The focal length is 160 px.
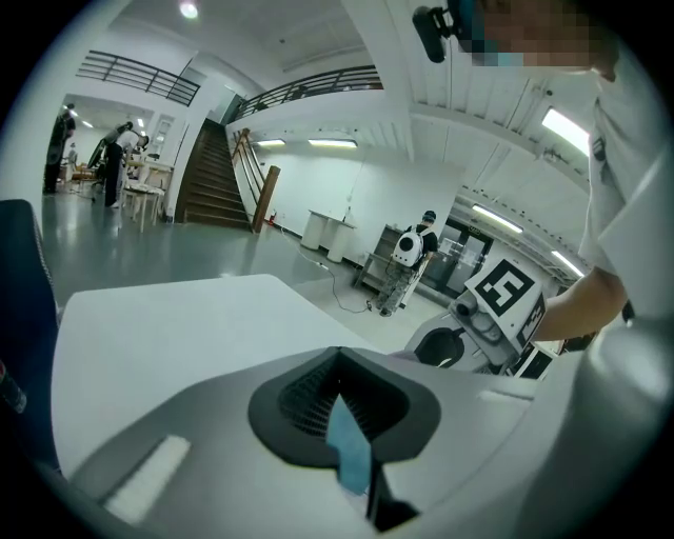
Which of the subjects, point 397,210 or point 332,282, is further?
point 397,210

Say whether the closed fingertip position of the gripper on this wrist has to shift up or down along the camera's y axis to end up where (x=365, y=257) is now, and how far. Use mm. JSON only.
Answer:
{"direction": "up", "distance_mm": 273}

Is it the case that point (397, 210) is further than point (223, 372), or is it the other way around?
point (397, 210)

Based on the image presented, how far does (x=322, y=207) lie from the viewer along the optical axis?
3.65 metres

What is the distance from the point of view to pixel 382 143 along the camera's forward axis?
2.77 metres

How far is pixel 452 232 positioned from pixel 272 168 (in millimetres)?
5282

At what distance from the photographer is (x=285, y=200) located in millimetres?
4126

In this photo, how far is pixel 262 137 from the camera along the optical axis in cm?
389.2

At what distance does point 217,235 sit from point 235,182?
2.05m

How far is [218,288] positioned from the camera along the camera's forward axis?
1.265ft

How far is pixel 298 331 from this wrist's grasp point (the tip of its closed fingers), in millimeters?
310

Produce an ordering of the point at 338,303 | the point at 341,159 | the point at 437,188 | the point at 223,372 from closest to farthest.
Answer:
the point at 223,372
the point at 338,303
the point at 437,188
the point at 341,159

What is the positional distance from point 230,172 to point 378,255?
4002 millimetres

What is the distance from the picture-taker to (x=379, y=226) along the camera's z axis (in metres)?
3.10

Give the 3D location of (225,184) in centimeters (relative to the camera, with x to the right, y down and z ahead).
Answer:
(-243.7, -183.5, 285.4)

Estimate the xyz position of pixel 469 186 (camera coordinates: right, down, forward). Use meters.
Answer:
(2.904, -1.781, 2.664)

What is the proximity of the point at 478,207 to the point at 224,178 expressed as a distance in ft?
18.09

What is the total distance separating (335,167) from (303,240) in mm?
1909

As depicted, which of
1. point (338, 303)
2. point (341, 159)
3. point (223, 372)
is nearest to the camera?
point (223, 372)

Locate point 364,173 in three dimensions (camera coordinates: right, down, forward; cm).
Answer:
(61.2, -205.9, 312.5)

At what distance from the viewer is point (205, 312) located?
0.30 metres

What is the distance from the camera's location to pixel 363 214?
3.22 meters

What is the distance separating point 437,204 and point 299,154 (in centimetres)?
373.8

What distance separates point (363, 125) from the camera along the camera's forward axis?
7.882 ft

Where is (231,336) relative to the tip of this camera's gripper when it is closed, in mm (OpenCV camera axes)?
(-225, 88, 168)

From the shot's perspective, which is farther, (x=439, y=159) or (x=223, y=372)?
(x=439, y=159)

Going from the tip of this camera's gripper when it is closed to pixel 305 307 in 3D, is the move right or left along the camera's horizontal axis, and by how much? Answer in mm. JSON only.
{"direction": "left", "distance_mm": 105}
